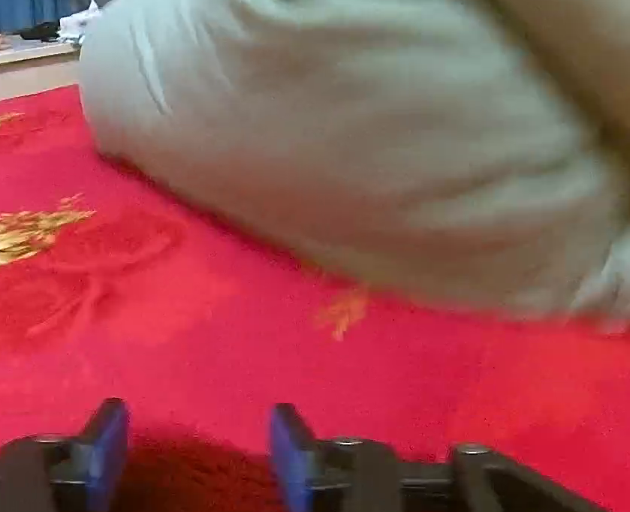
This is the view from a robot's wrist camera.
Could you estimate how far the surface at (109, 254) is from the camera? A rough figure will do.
About 57 cm.
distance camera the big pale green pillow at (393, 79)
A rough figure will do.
About 45 cm.
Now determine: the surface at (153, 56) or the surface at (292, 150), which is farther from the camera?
The surface at (153, 56).
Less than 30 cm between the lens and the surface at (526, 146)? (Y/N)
N.
